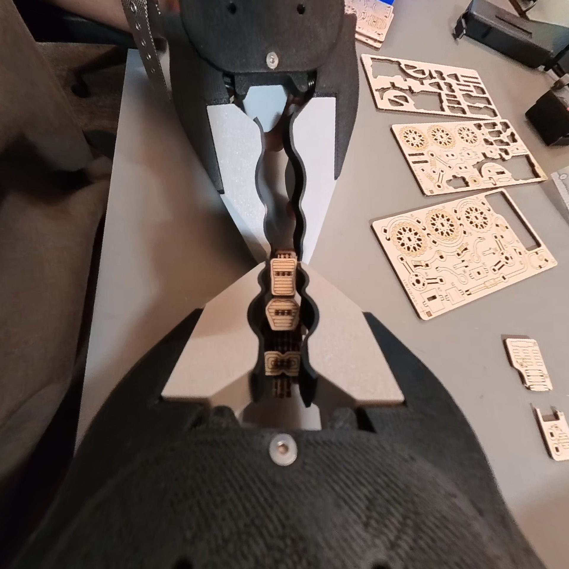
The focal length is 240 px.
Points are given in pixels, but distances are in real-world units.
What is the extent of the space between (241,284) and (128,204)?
131 mm

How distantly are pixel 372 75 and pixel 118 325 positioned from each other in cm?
36.2

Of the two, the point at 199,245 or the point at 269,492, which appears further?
the point at 199,245

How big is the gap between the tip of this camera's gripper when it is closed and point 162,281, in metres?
0.085

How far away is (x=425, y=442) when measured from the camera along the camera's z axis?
0.180ft

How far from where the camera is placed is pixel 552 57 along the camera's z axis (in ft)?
1.118

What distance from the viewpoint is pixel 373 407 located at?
0.062 m

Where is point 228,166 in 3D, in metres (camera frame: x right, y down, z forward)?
(-0.030, -0.063, 0.128)

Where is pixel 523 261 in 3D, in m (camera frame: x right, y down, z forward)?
(0.220, -0.021, 0.220)

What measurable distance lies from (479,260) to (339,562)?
25.0cm

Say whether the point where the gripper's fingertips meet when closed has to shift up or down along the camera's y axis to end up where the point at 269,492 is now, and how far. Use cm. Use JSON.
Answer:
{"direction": "down", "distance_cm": 5.3}

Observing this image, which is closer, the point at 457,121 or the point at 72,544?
the point at 72,544

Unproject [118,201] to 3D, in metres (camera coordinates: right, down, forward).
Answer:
(-0.122, -0.062, 0.176)

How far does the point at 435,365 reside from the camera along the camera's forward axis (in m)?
0.176

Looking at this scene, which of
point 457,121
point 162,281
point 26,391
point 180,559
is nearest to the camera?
point 180,559

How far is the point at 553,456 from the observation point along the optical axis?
6.46 inches

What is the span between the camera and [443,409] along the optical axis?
0.061 meters

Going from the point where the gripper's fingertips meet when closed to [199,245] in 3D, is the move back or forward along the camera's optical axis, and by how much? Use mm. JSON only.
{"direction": "forward", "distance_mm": 23}

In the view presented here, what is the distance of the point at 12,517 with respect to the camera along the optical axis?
0.365 ft

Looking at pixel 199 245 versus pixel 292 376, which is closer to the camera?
pixel 292 376

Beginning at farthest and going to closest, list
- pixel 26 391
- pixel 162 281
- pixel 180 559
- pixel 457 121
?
pixel 457 121 > pixel 162 281 > pixel 26 391 > pixel 180 559

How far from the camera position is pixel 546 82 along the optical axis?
0.344 m

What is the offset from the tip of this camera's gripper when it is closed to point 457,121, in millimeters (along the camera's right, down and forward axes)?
(201, -175, 125)

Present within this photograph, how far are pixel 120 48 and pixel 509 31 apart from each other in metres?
1.425

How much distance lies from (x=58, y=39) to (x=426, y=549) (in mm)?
392

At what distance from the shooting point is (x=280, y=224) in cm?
19.3

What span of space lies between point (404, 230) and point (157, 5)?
242 millimetres
